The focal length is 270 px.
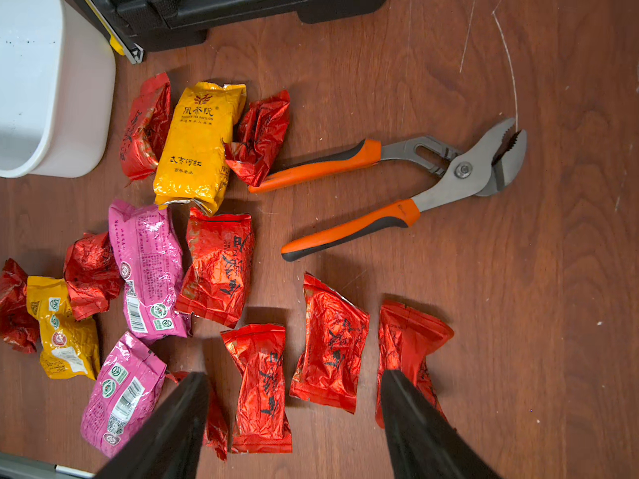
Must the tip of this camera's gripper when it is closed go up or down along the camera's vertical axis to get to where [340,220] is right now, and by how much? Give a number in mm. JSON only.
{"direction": "up", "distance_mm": 64}

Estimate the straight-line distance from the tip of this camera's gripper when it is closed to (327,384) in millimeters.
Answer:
136

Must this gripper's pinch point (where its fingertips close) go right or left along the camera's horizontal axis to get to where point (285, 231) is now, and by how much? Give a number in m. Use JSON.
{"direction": "left", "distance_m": 0.023}

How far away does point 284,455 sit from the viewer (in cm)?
23.9

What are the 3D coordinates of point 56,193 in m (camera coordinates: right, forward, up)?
(-0.292, 0.273, 0.048)

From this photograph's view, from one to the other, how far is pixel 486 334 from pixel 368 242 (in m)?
0.10

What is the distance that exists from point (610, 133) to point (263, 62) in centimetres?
26.2

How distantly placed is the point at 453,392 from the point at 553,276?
10.5cm

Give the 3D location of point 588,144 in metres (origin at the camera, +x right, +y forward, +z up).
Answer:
(0.185, 0.203, 0.062)

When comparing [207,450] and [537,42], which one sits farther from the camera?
[207,450]

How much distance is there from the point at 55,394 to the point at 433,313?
0.41 meters

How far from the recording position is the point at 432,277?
21.6cm

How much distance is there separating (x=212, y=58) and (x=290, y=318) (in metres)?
0.23

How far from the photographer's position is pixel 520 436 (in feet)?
0.69

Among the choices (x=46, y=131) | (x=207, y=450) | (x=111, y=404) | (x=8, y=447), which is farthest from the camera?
(x=8, y=447)

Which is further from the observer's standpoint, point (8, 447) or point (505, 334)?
point (8, 447)

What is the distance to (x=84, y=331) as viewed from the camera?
0.25 meters

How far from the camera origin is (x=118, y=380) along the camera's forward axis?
226 millimetres

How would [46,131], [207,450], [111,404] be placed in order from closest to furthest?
[46,131]
[111,404]
[207,450]

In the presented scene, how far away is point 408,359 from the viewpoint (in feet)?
0.61

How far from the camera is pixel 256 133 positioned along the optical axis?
0.665 feet

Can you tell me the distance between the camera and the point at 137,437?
63 mm

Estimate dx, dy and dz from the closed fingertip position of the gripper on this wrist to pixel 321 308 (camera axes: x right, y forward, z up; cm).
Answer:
(0.8, 11.1, 0.0)

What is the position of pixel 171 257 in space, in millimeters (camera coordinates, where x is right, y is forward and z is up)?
(-129, 223, -15)

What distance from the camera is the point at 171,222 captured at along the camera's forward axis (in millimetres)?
227

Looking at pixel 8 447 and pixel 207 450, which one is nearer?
pixel 207 450

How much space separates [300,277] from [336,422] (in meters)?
0.12
